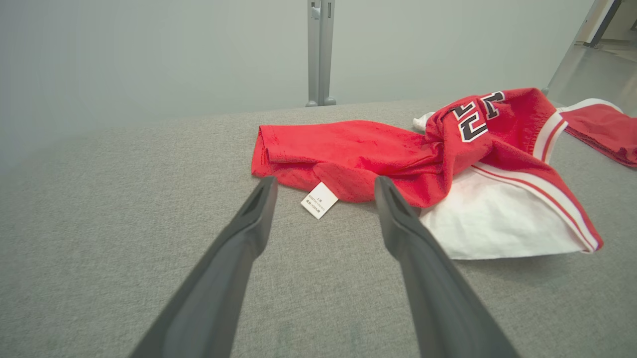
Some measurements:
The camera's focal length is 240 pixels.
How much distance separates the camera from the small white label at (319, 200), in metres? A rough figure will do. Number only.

0.25

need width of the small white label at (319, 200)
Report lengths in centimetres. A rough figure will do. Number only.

3

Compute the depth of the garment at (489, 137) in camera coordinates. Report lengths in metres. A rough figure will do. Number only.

0.23

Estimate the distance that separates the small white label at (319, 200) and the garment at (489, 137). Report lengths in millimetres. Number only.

177

